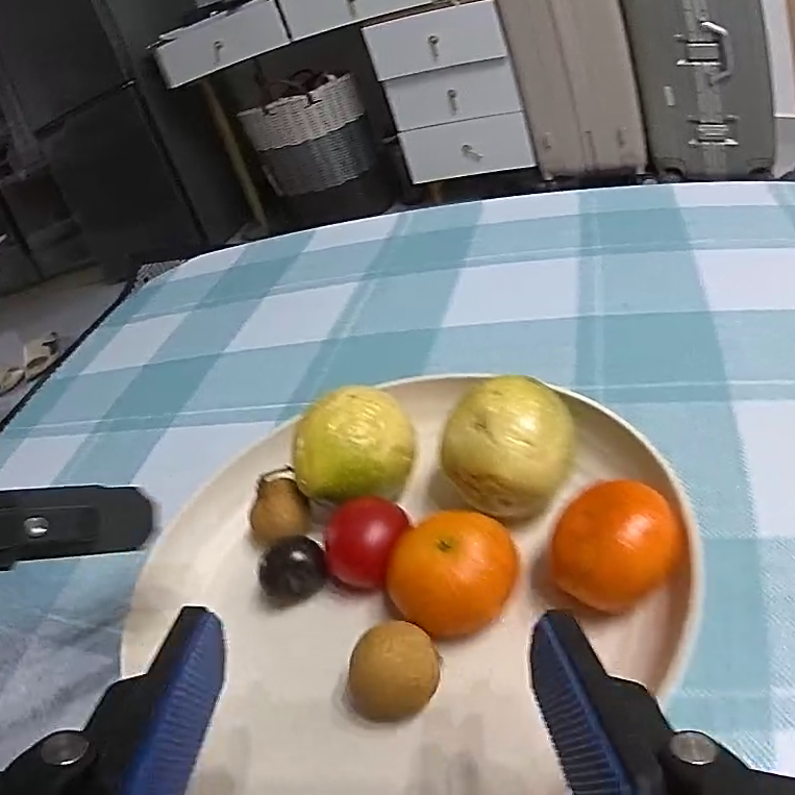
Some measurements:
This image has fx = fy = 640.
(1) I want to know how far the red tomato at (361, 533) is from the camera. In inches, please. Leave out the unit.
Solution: 8.5
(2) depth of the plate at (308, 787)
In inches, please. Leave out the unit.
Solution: 7.0
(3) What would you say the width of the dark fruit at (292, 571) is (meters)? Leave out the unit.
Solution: 0.025
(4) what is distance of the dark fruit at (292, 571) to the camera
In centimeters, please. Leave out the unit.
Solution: 22.4
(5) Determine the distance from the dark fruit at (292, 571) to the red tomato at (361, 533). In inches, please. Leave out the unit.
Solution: 1.2
